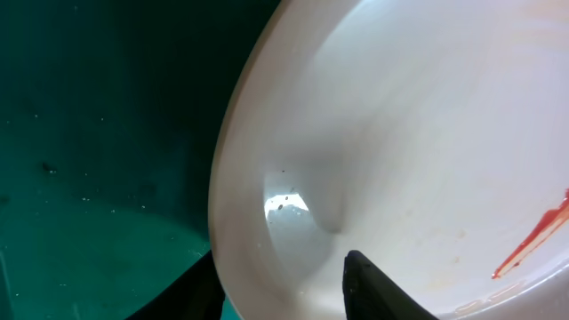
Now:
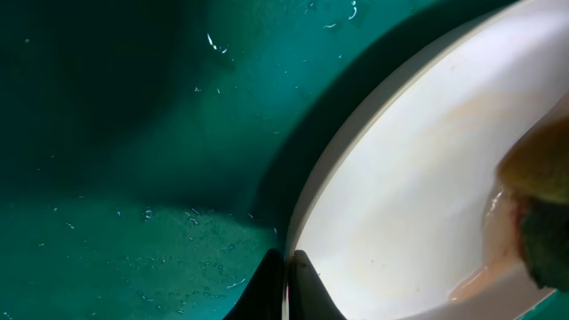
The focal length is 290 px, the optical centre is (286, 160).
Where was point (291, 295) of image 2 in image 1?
on the gripper
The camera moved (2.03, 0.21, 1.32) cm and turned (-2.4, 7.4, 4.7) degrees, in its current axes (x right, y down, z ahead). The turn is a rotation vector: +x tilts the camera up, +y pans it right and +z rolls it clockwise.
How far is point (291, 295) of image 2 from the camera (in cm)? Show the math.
Match in image 1: it moves with the camera, so can't triangulate
Depth by eye ≈ 7.2 cm
